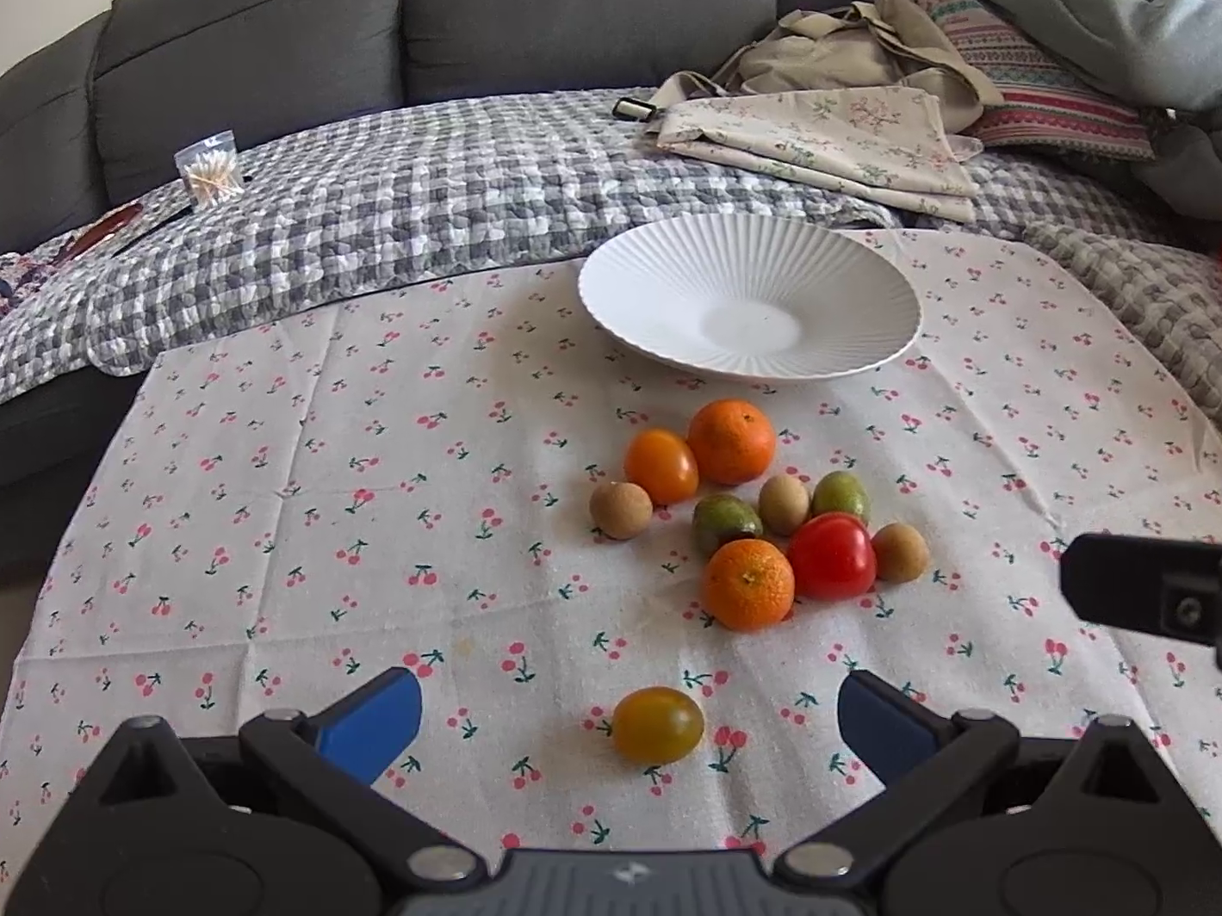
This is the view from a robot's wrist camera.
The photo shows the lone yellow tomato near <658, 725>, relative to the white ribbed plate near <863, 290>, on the left.
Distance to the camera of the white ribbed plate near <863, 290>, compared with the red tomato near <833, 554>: farther.
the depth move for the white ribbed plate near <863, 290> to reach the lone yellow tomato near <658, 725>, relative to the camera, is closer
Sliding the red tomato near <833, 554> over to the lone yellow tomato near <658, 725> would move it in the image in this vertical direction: down.
